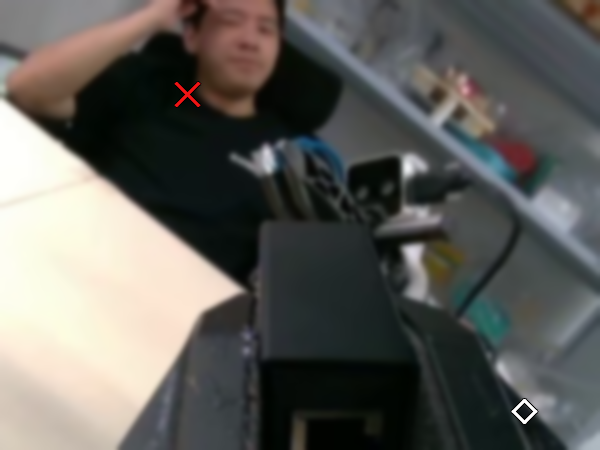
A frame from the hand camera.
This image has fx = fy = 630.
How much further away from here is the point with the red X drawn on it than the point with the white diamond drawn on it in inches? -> approx. 40.7 in
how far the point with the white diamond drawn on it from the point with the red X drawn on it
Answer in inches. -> approx. 42.7 in
